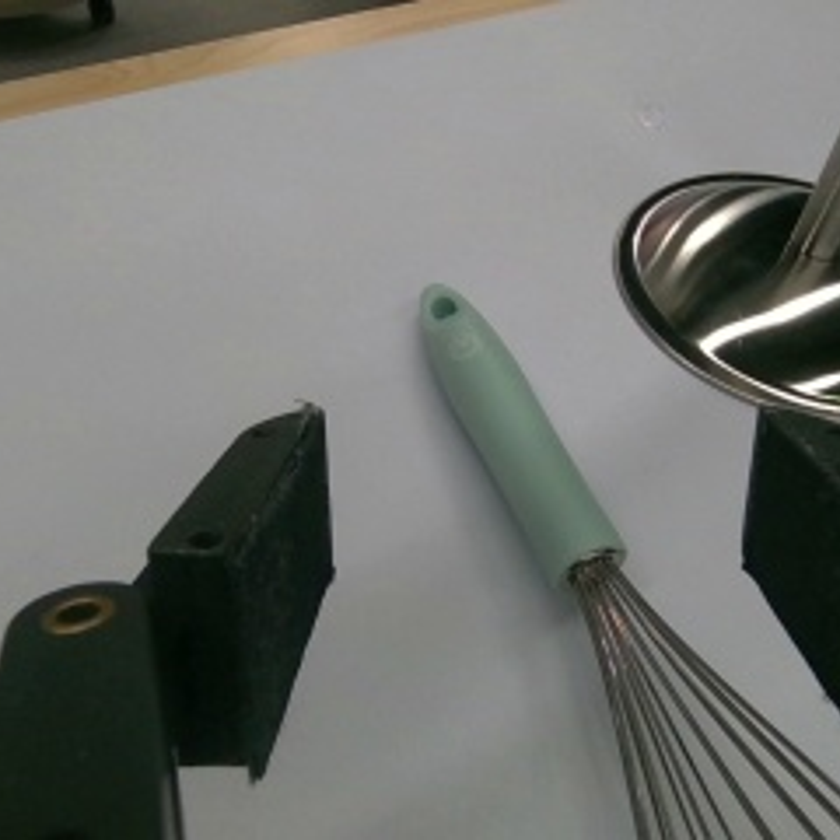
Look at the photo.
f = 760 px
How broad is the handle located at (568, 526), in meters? 0.022 m.
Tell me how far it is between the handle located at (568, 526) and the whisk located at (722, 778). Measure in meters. 0.072 m.
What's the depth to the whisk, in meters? 0.186 m.
